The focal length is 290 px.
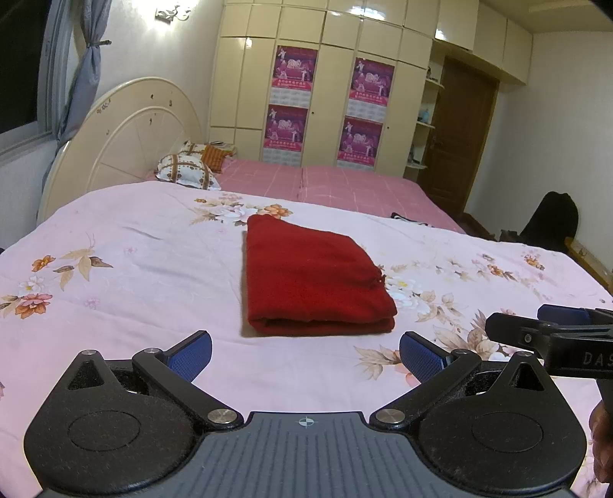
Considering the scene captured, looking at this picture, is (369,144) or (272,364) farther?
(369,144)

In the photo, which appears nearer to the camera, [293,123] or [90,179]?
[90,179]

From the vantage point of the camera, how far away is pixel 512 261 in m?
0.716

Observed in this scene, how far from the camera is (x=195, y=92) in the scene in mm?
1971

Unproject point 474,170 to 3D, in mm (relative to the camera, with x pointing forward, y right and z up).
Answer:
(3141, 2196, 1271)

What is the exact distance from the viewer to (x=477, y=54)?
1988 mm

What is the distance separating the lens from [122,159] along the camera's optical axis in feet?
4.029

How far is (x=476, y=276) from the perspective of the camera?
0.607m

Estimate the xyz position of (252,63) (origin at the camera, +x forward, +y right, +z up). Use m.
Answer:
(2.185, -0.518, 1.946)

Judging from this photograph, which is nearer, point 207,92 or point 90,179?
point 90,179

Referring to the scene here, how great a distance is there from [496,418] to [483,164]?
4039 mm

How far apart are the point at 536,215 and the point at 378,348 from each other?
2744 millimetres

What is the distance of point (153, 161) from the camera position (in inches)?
61.72

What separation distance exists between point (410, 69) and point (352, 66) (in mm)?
583

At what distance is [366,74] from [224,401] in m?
2.884

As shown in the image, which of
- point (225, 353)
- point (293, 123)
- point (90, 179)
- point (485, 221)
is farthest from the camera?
point (485, 221)

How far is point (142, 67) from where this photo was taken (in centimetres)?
116.4

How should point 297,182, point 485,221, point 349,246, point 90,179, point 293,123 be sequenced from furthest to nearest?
point 485,221
point 293,123
point 297,182
point 90,179
point 349,246

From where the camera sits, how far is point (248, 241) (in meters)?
0.518

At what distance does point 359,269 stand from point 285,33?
2.717m

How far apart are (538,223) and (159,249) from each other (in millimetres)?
2907

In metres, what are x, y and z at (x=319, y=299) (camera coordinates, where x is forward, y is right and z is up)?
(0.392, 0.018, -0.044)

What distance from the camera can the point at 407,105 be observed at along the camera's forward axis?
2.409m
